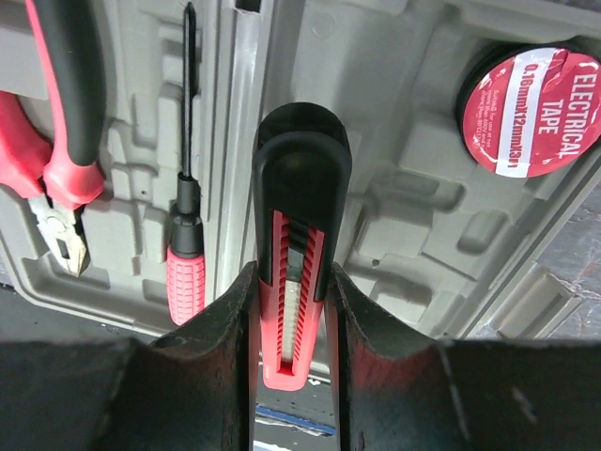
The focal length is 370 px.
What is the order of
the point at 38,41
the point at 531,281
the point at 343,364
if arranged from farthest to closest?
the point at 531,281 > the point at 38,41 > the point at 343,364

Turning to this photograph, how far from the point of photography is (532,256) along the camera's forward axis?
0.15m

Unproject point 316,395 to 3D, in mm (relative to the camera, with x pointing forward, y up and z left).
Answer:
(275, -126, -14)

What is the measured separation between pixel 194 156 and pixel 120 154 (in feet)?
0.13

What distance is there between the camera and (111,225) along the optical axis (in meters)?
0.18

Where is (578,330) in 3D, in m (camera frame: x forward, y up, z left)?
(0.196, -0.056, -0.151)

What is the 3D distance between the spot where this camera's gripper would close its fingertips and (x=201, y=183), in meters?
0.05

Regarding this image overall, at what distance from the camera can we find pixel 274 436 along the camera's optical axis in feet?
1.04

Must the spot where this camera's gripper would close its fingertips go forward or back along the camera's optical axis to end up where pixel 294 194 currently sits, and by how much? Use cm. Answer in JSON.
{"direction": "back", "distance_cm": 5.8}

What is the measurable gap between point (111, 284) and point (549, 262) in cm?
23.8

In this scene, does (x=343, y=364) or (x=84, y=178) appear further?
(x=84, y=178)

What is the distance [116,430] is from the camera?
0.106ft

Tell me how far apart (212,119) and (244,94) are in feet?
0.05

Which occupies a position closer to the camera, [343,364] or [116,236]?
[343,364]

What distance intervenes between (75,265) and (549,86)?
0.750 ft

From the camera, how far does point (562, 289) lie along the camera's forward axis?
138 mm

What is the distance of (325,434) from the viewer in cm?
30.2

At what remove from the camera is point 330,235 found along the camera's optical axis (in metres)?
0.10

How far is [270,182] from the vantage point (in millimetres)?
90

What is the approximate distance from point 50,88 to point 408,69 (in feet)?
0.43

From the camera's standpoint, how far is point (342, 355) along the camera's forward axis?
0.09 meters

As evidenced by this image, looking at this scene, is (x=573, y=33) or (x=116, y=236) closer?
(x=573, y=33)

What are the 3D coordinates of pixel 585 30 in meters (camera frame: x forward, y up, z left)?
(0.105, 0.056, -0.082)

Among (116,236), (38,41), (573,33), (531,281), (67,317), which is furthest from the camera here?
(67,317)

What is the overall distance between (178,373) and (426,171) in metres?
0.12

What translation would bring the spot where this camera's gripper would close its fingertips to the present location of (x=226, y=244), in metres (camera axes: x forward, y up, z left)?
(0.021, 0.009, 0.031)

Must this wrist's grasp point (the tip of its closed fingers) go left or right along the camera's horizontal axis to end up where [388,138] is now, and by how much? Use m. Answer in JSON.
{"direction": "right", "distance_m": 0.037}
